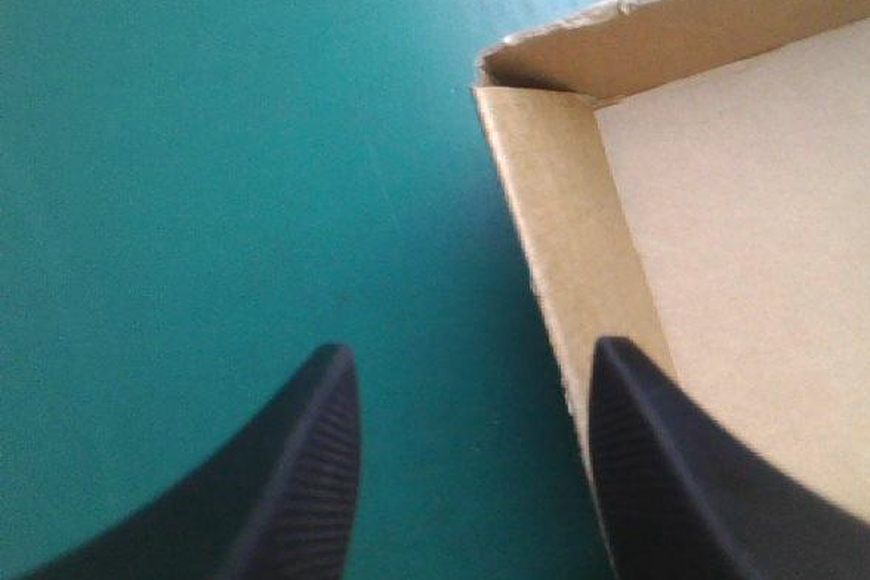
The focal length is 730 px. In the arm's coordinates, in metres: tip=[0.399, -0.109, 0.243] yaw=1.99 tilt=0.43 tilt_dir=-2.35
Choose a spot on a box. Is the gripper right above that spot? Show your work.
Box: at (718, 142)
Going straight down, the gripper lands at: (541, 295)
Gap right in the picture ≈ 0.065 m
Gap up in the picture ≈ 0.055 m
Picture right, in the arm's axes = (cos(yaw), sin(yaw)) = (cos(1.99), sin(1.99)) = (-0.407, 0.913)
Picture up, in the arm's axes = (-sin(yaw), cos(yaw)) = (-0.913, -0.407)
Move = gap right × picture right + gap up × picture up = 0.065 × (-0.407, 0.913) + 0.055 × (-0.913, -0.407) = (-0.077, 0.037) m
Goal = tip + move = (0.399, -0.109) + (-0.077, 0.037) = (0.322, -0.072) m
Distance to move = √((-0.077)² + 0.037²) = 0.085 m
Lined up (within 0.02 m)? 0.085 ≥ 0.02, so no
